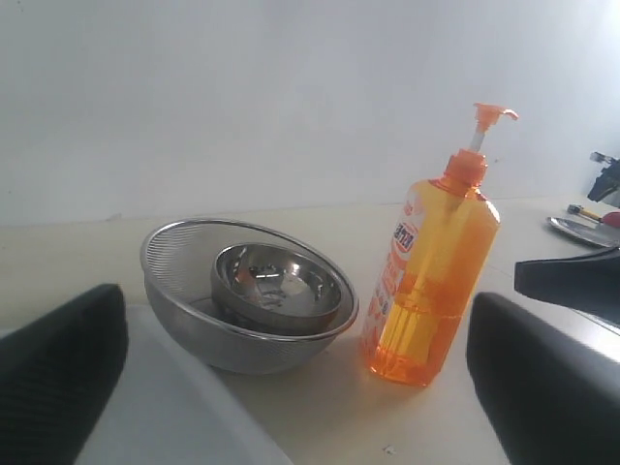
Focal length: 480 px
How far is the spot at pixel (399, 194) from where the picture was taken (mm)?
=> Around 1118 millimetres.
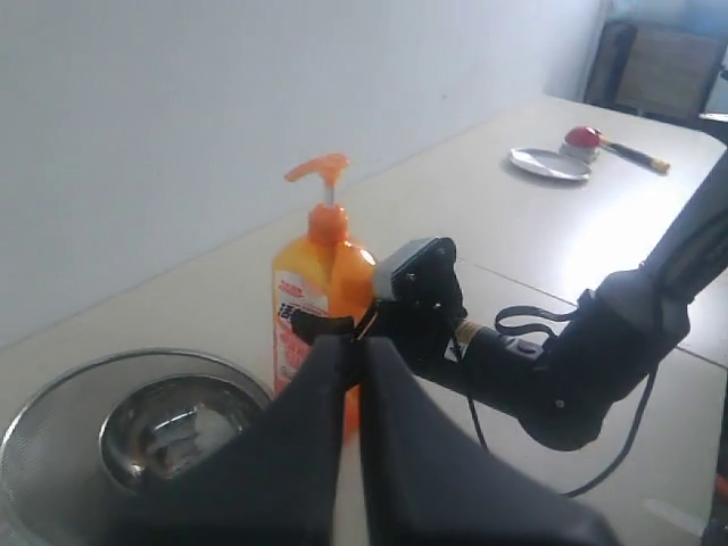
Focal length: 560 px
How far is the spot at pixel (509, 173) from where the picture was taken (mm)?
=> Around 1304 millimetres.
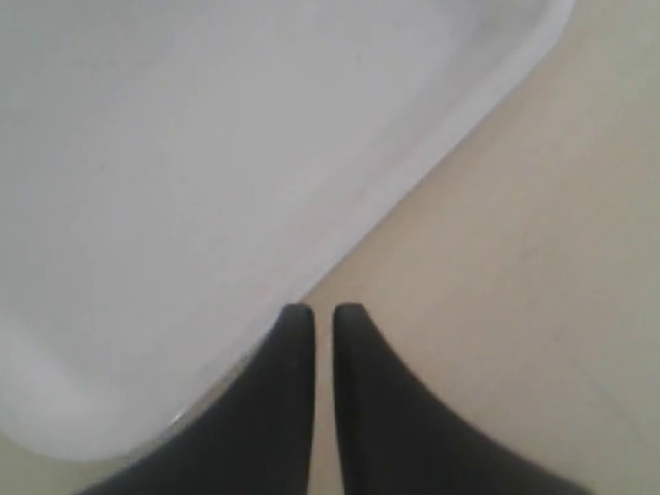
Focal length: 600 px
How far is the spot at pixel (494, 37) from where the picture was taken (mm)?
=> Around 170 millimetres.
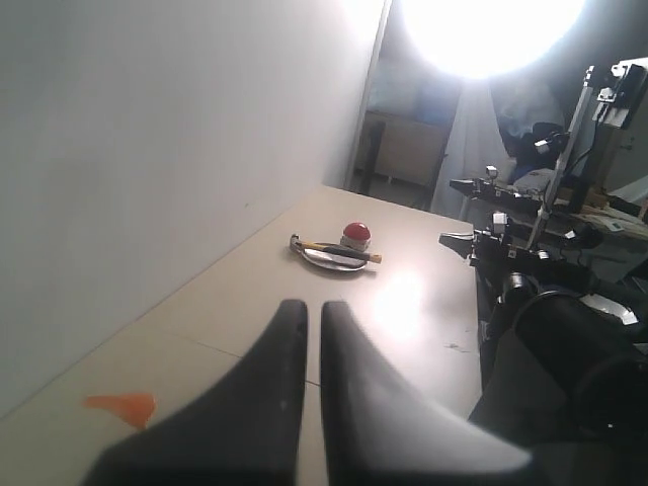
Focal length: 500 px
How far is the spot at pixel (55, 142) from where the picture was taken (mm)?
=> Around 665 millimetres.
